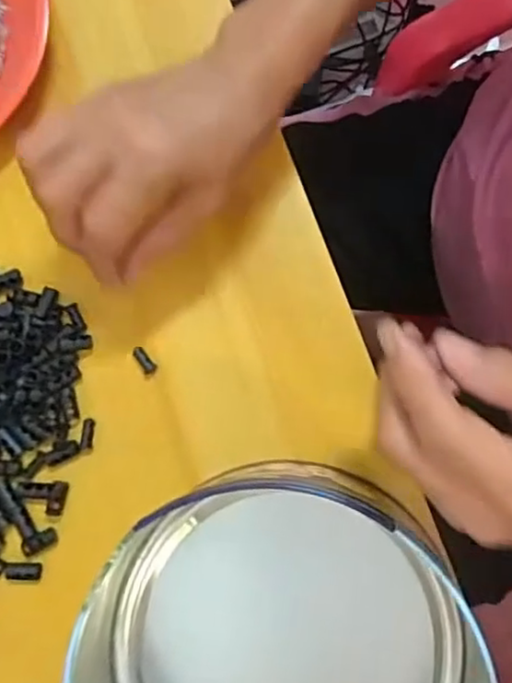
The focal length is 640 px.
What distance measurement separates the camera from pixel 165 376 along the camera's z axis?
1.253 feet

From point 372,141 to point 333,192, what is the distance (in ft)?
0.167

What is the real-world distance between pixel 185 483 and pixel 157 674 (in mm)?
208

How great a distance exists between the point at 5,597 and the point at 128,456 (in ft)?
0.324

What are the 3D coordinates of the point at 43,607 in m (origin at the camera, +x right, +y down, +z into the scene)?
(-0.114, 0.142, 0.378)

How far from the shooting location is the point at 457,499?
0.249 meters

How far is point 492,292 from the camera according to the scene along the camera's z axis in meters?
0.370

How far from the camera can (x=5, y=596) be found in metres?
0.381

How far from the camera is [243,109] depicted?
303 mm

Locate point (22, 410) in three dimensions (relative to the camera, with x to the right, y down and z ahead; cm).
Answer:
(-13.1, 3.6, 38.0)

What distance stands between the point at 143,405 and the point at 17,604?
0.125 m

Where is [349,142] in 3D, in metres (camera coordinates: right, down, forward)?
(0.074, -0.157, 0.479)

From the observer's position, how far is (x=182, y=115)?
293 millimetres

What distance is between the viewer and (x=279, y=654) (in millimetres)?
540

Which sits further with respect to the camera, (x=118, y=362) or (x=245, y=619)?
(x=245, y=619)

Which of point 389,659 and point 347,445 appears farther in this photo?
point 389,659

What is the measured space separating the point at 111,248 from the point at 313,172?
0.236 metres

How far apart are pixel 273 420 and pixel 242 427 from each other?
0.061 ft

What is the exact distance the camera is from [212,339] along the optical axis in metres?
0.381

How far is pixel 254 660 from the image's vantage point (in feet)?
1.750
